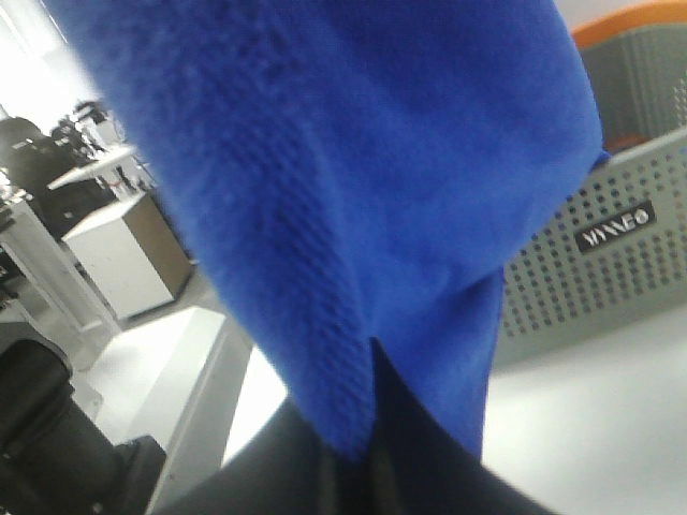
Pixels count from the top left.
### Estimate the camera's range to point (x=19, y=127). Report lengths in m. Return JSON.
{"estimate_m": 2.926}

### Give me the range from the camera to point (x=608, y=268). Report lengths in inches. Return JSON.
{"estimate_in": 15.3}

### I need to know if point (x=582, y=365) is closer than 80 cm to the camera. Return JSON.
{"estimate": true}

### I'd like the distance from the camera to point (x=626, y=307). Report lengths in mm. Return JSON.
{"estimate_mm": 409}

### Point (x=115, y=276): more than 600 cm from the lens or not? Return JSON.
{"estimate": false}

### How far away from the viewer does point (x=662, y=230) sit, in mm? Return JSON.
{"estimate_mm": 376}

